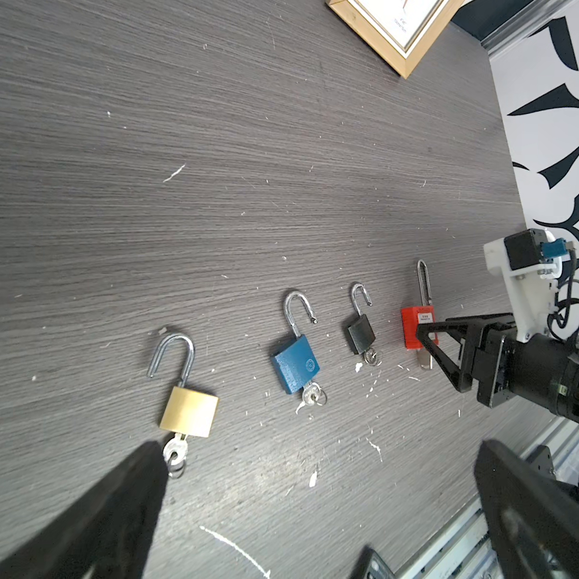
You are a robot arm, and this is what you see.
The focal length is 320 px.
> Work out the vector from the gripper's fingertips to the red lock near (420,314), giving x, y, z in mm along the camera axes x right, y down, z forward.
(122, -9, 290)
